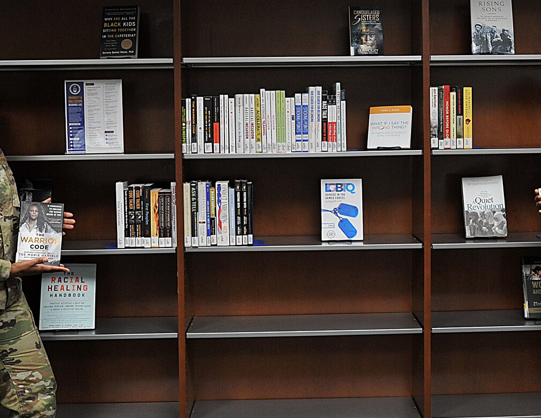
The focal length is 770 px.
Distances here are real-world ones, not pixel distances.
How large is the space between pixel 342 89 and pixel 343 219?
1.96ft

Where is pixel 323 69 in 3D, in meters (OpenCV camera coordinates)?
(0.25, -0.65, 3.58)

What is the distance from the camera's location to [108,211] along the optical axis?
3.68 meters

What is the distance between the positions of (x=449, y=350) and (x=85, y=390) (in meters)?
1.70

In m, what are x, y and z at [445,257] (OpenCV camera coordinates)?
(0.82, 0.23, 3.57)

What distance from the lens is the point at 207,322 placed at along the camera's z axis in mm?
3593

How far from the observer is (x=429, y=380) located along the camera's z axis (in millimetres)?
3326

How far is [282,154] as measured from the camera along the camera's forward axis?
131 inches

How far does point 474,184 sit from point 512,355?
858mm

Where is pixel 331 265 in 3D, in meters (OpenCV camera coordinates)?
(0.29, 0.26, 3.64)

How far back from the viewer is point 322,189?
11.3 feet

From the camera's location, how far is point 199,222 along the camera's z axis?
3.40 m

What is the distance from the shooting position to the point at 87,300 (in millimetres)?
3527

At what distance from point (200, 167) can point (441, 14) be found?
4.37 ft

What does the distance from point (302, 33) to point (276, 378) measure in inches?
63.8

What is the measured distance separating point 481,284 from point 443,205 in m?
0.41

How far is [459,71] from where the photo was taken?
11.4 feet

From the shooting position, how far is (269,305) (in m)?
3.68
